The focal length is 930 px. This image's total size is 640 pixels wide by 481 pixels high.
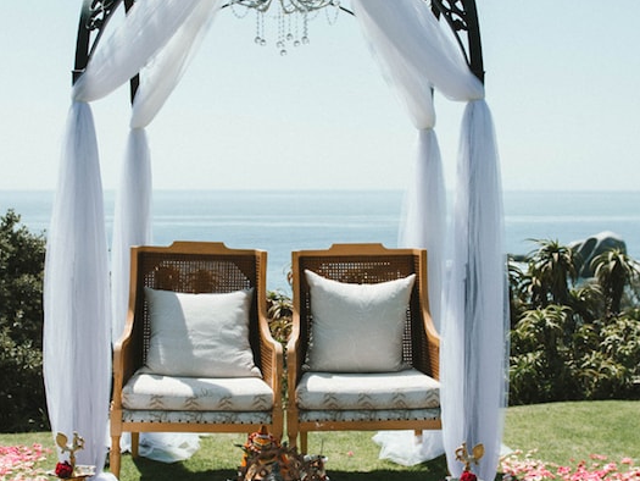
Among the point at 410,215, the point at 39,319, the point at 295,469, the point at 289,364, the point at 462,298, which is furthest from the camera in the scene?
the point at 39,319

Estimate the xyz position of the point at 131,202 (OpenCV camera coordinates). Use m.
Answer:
(-1.28, -0.26, 6.25)

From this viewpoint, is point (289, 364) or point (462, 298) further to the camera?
point (289, 364)

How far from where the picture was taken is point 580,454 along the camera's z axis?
6.11 m

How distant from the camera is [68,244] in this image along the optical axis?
458cm

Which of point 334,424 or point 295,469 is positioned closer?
point 295,469

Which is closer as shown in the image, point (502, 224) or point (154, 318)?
point (502, 224)

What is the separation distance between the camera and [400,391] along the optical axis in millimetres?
5084

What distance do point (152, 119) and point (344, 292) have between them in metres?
1.80

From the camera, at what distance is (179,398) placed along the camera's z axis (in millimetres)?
5006

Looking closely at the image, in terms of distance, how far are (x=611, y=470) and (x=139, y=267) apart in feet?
10.5

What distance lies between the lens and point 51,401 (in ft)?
15.0

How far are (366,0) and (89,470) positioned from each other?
279cm

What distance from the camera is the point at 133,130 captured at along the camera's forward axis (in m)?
6.25

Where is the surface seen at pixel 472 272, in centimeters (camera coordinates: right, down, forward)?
(73, 16, 450)

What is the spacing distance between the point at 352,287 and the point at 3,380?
3154 mm

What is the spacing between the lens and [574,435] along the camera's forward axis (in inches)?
260

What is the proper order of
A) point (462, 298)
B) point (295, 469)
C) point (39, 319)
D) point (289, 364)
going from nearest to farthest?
point (295, 469), point (462, 298), point (289, 364), point (39, 319)

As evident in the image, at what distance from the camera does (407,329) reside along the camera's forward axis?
232 inches

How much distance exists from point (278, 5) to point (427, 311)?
83.2 inches

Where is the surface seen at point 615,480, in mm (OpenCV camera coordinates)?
(1741, 1416, 5511)

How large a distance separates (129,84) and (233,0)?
94cm

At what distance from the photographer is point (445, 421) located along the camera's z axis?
4.65 m
